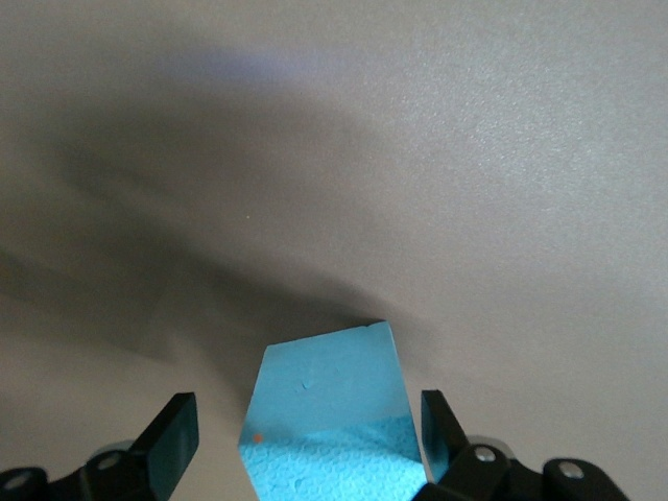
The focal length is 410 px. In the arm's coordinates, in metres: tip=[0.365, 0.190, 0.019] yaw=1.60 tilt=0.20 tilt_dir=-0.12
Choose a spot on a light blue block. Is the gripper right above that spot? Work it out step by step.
Light blue block: pixel (332, 412)
Where the gripper would land: (310, 399)
Error right in the image ≈ 0.010 m
Error up in the image ≈ 0.020 m, after correcting for the viewing angle (in raw pixels, the point is below the landing spot)
Image right, in the arm's axes = (cos(yaw), sin(yaw)) = (cos(1.60), sin(1.60)) = (-0.029, 1.000)
Image up, in the arm's axes = (-sin(yaw), cos(yaw)) = (-1.000, -0.029)
Move = error right · image right + error up · image up = 0.010 · (-0.029, 1.000) + 0.020 · (-1.000, -0.029) = (-0.020, 0.009) m
Target = tip + move = (0.365, 0.190) + (-0.020, 0.009) = (0.345, 0.199) m
Length of the move = √((-0.020)² + 0.009²) = 0.022 m
Lined up (within 0.02 m)? 0.022 ≥ 0.02, so no
